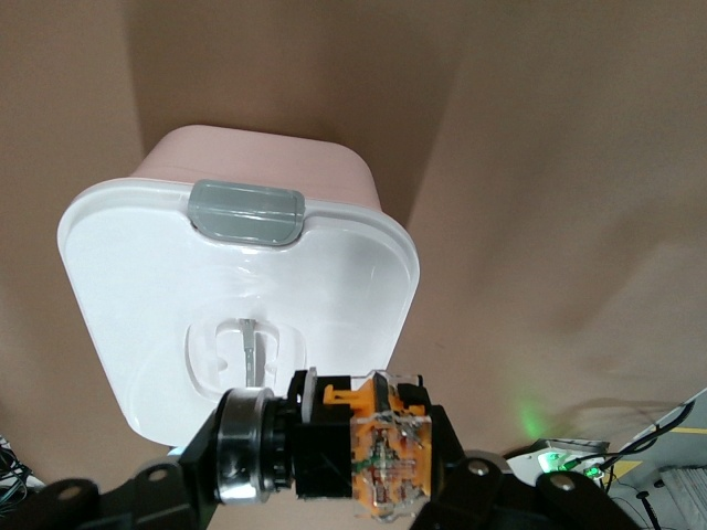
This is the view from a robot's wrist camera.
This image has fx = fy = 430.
From the lens, the point at x=190, y=337 is about 0.331 m away.
The image puts the point at x=378, y=438 at a depth of 0.122 m.
In camera coordinates, the point at x=93, y=189 has a depth of 0.244 m.
